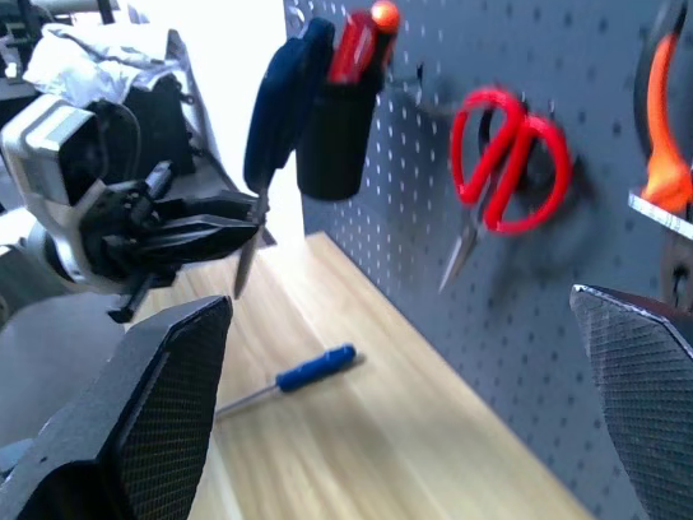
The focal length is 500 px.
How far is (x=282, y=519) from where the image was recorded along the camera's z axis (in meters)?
0.378

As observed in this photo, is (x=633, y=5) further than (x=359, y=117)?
No

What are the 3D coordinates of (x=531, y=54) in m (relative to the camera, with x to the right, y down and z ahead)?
(0.112, -0.125, 0.304)

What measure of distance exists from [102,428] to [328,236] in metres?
0.681

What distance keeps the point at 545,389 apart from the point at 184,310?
1.176 ft

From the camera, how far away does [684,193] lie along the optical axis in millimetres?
211

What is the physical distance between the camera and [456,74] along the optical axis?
1.221 ft

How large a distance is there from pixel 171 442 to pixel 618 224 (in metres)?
0.274

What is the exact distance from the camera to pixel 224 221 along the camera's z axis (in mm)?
340

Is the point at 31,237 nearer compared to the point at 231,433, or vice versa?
the point at 31,237

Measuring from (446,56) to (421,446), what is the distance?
0.318 metres

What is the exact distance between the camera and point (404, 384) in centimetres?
49.2

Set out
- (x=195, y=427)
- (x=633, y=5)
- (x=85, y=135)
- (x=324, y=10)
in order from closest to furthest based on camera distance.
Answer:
1. (x=195, y=427)
2. (x=633, y=5)
3. (x=85, y=135)
4. (x=324, y=10)

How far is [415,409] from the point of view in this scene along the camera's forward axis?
46.4 centimetres

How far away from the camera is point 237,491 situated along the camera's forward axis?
0.399 m

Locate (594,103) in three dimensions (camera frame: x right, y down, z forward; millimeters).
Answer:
(135, -85, 272)

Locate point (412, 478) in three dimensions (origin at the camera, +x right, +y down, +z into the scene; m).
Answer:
(0.053, 0.178, 0.402)

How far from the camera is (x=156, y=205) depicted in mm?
354

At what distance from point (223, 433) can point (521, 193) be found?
1.066 feet

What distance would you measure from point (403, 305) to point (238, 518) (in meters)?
0.286

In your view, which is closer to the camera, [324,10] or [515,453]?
[515,453]

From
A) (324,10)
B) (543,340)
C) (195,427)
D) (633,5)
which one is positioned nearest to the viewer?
(195,427)

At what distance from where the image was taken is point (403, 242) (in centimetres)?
53.8
